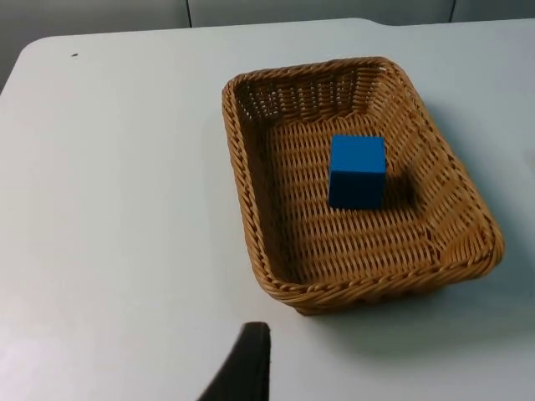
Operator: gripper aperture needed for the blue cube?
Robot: roughly 50 mm
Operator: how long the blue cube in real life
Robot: Probably 71 mm.
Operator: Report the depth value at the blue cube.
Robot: Depth: 464 mm.
